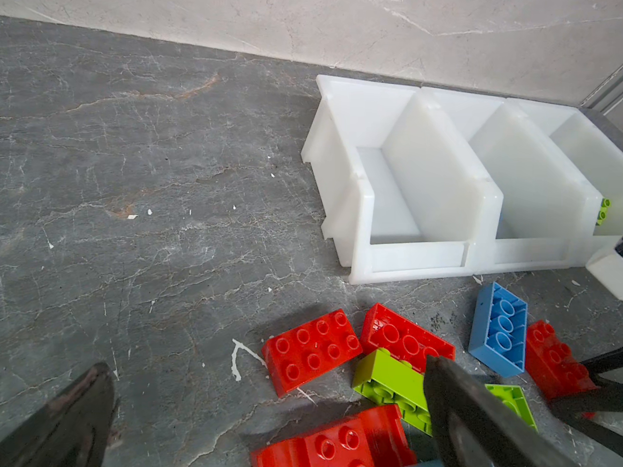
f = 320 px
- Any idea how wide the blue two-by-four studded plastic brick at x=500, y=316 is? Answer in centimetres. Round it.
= 4
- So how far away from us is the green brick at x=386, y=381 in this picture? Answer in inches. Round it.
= 8
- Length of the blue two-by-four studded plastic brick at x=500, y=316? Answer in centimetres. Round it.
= 7
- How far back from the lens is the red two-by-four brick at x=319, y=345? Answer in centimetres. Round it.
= 22
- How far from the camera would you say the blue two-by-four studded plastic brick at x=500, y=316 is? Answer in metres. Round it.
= 0.26
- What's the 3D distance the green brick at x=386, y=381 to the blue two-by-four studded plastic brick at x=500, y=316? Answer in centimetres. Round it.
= 13
